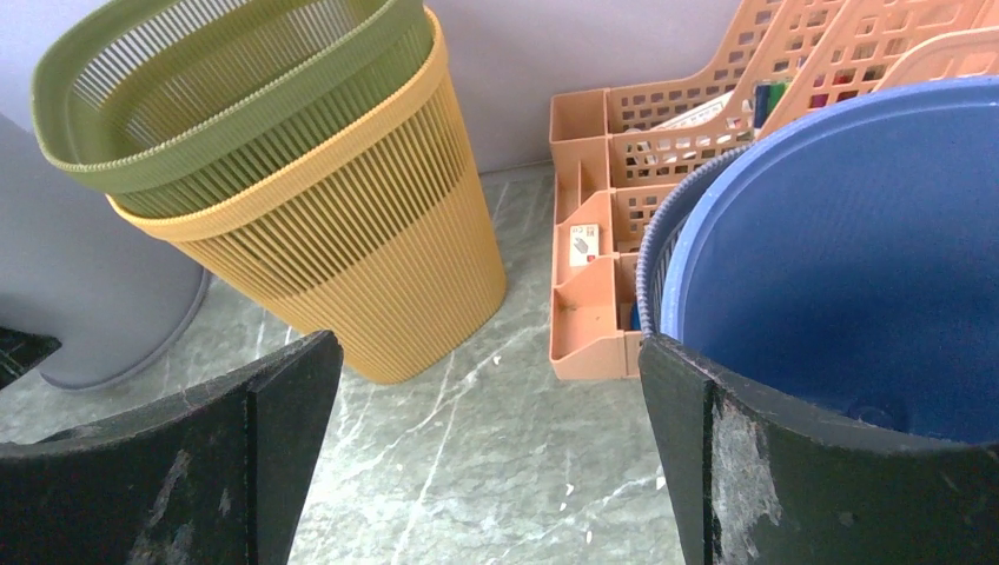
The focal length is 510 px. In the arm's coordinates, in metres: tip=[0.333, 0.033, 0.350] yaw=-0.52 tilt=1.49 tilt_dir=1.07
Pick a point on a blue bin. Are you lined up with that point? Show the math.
Blue bin: at (848, 236)
Where the gripper would land if lowered vertically: (591, 537)
Offset right in the image ~ 0.164 m
Offset up in the image ~ 0.102 m
Image right, in the arm's axes = (cos(yaw), sin(yaw)) = (cos(-0.52), sin(-0.52)) = (0.868, -0.497)
Image up, in the arm's axes = (-sin(yaw), cos(yaw)) = (0.497, 0.868)
Move = offset right * image right + offset up * image up = 0.164 * (0.868, -0.497) + 0.102 * (0.497, 0.868) = (0.193, 0.007) m
Target = tip + move = (0.333, 0.033) + (0.193, 0.007) = (0.526, 0.040) m
Length of the move = sqrt(0.193**2 + 0.007**2) = 0.193 m
Lined up (within 0.02 m)? 0.193 >= 0.02, so no
